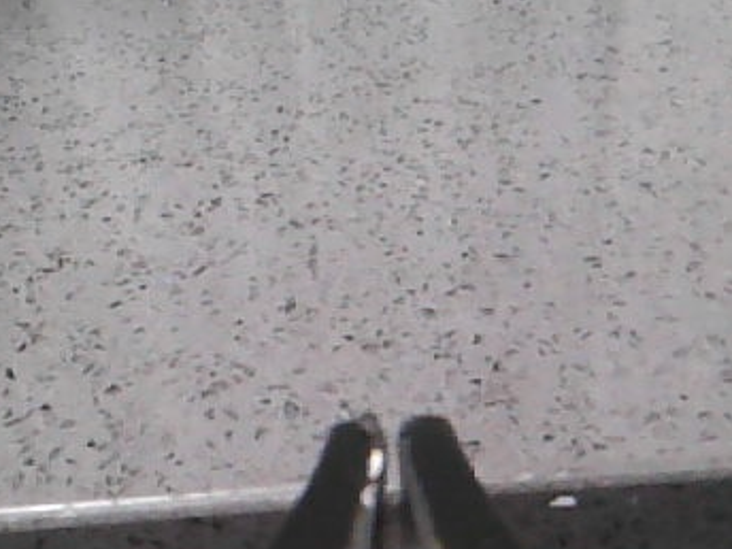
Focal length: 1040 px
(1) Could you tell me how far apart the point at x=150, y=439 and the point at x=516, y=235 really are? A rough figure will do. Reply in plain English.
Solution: 8 centimetres or so.
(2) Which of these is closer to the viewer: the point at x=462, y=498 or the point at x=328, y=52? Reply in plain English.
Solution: The point at x=462, y=498 is closest.
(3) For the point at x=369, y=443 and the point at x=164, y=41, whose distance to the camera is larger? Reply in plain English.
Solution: The more distant is the point at x=164, y=41.
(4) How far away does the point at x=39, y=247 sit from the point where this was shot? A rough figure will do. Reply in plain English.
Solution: Around 22 centimetres.
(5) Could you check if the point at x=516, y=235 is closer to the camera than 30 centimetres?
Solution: Yep.
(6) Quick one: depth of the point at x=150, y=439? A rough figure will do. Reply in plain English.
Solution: I'd estimate 18 centimetres.
